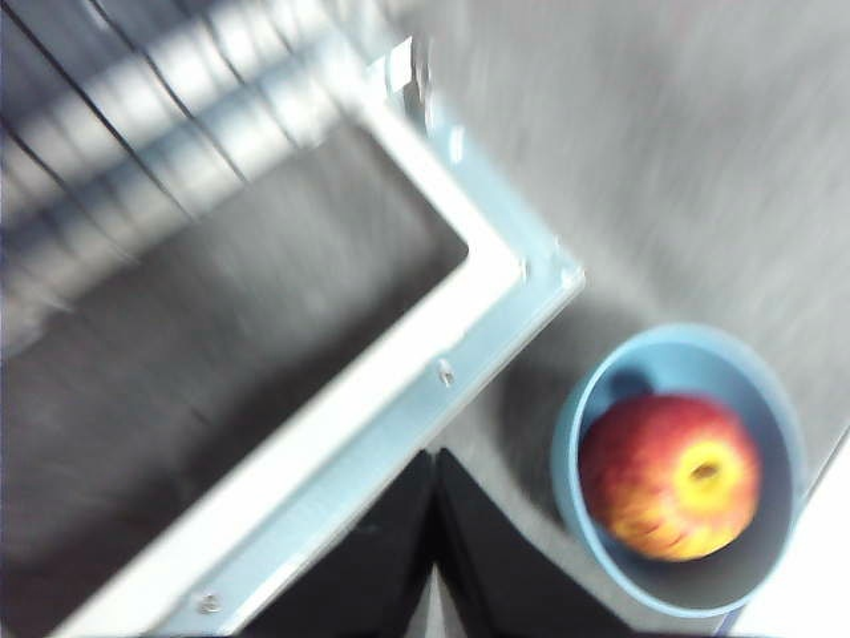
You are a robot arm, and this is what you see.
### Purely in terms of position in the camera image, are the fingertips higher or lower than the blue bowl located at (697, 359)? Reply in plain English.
The fingertips are lower in the camera image.

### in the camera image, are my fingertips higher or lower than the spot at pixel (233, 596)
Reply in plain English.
In the camera image, the fingertips appear higher than the spot at pixel (233, 596).

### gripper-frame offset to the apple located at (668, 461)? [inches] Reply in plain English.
Measured from the fingertips in the gripper frame, the apple located at (668, 461) lies 3.8 in to the right, 2.9 in down and 4.4 in forward.

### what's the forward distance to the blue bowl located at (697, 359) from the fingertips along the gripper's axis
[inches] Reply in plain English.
The forward offset of the blue bowl located at (697, 359) from the gripper's fingertips along the gripper's axis is 6.3 in.

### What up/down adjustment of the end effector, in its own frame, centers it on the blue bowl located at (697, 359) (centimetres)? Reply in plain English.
In the end effector's frame, the vertical correction needed to align with the blue bowl located at (697, 359) is 4.8 cm down.

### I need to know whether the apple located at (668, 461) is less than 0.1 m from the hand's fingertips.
No.

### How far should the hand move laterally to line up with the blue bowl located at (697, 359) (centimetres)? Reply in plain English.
I need to move sideways to line up with the blue bowl located at (697, 359), and the move is 12.4 cm to the right.

